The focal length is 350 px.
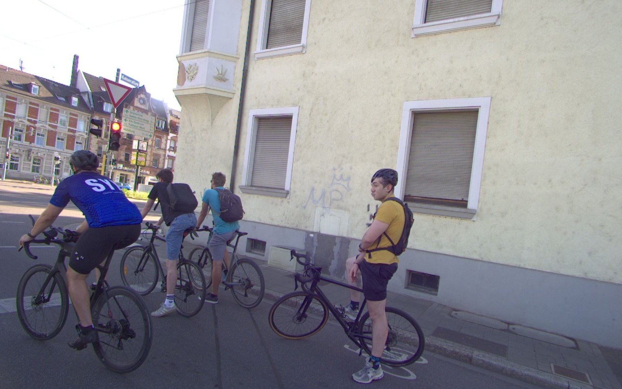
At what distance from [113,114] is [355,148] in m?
61.7

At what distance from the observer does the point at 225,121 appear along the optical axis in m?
9.42

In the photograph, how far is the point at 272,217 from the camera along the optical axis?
27.4 ft

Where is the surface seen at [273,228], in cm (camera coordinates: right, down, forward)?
(-89, 77, 823)

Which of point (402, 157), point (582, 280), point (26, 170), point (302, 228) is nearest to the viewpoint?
point (582, 280)

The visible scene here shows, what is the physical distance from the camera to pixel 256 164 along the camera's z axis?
894 centimetres

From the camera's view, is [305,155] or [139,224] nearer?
[139,224]

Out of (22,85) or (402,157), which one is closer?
(402,157)

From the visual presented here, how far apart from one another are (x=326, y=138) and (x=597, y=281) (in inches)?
209

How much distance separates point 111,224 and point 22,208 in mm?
14434

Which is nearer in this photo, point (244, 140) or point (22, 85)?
point (244, 140)

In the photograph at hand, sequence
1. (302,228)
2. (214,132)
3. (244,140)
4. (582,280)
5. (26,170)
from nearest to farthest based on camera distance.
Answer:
(582,280), (302,228), (244,140), (214,132), (26,170)

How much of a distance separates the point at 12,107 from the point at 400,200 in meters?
60.3

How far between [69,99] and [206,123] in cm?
5605

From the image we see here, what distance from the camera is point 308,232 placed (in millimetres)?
7712

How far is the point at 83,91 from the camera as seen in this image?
56.8 meters

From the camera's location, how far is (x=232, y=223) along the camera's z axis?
5062 millimetres

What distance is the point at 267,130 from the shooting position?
8861 mm

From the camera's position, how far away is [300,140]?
8096 mm

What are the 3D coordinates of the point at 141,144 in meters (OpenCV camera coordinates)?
(-16.34, -4.58, 33.47)

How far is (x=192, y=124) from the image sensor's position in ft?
33.0

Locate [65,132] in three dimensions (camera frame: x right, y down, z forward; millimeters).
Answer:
(-36514, -8763, 51645)

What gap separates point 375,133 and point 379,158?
0.51 meters
